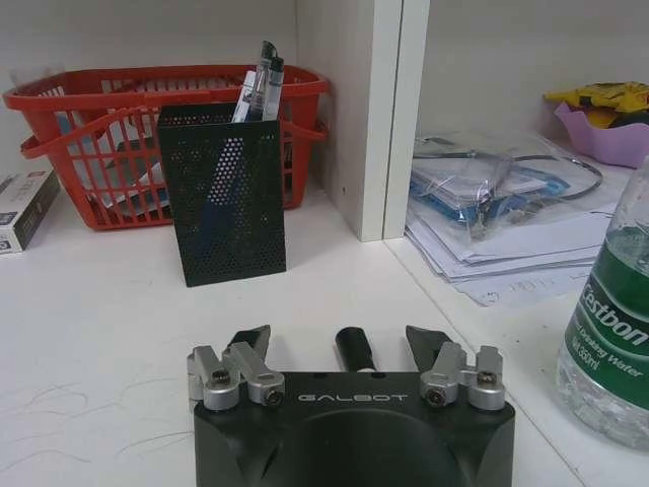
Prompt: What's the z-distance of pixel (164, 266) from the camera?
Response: About 297 millimeters

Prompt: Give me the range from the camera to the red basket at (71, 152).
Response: About 298 millimeters

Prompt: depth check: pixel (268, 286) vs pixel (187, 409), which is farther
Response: Pixel (268, 286)

